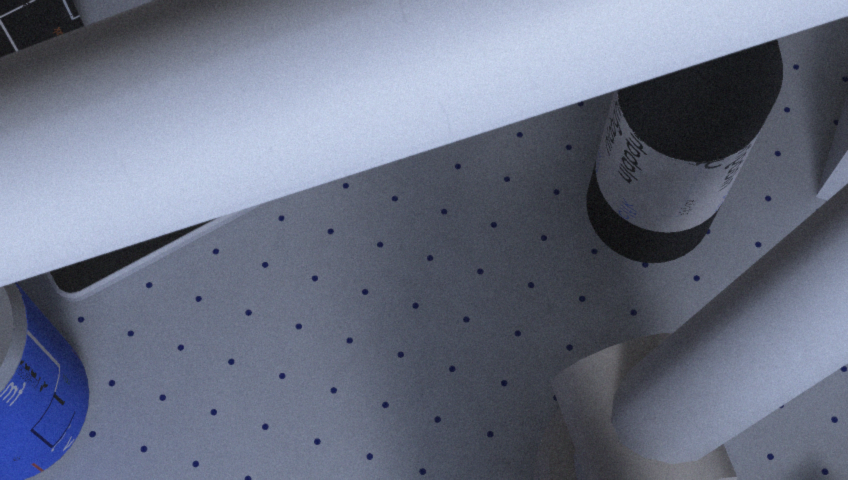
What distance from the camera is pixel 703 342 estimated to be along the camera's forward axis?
0.43m

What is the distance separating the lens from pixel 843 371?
2.026 feet

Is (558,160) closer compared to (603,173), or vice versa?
(603,173)

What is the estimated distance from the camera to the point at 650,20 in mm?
210

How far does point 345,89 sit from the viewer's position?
221mm

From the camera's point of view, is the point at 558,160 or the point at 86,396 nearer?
the point at 86,396

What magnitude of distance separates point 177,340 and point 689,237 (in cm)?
23.7

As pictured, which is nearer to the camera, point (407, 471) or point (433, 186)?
point (407, 471)

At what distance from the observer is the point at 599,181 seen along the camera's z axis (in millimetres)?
604

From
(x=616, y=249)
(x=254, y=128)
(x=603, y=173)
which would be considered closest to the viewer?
(x=254, y=128)

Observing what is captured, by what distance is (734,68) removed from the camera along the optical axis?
0.48 meters

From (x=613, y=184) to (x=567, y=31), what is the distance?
378 mm

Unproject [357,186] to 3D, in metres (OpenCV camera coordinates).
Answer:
(-0.032, -0.026, 0.651)

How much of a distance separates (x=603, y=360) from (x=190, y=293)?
220 mm

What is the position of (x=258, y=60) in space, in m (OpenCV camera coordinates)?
(-0.027, -0.029, 0.222)

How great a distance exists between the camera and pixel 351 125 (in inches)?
8.83

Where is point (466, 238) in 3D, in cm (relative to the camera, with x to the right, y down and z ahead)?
(2.0, -0.1, 64.1)

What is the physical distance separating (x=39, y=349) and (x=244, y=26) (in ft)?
1.11

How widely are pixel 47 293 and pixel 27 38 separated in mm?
125

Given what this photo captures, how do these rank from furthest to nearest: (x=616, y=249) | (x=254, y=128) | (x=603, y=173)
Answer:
1. (x=616, y=249)
2. (x=603, y=173)
3. (x=254, y=128)

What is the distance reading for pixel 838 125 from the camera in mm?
657

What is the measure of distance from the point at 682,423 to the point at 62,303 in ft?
1.02

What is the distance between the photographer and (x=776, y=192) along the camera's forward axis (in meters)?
0.65
